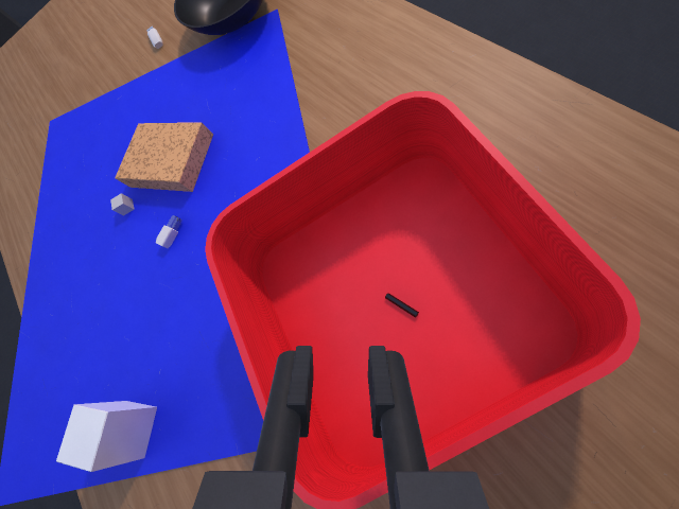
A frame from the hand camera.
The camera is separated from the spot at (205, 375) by thirty-five centimetres.
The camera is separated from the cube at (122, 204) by forty-four centimetres.
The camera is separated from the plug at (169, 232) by forty-one centimetres.
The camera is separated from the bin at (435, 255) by thirty-two centimetres.
